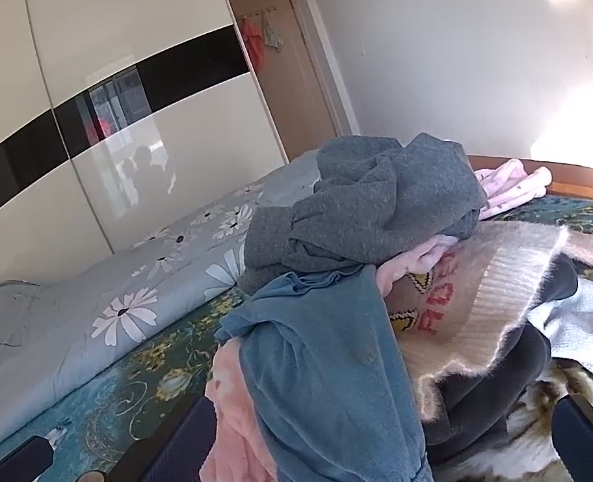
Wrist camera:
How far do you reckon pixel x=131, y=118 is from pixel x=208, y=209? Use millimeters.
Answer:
725 millimeters
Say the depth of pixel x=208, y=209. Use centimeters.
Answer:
160.9 centimeters
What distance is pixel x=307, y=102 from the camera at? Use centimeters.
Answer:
360.8 centimeters
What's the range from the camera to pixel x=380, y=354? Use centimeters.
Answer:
23.1 centimeters
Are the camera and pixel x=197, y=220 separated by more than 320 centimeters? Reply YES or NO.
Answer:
NO
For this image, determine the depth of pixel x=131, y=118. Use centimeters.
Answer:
183.2 centimeters
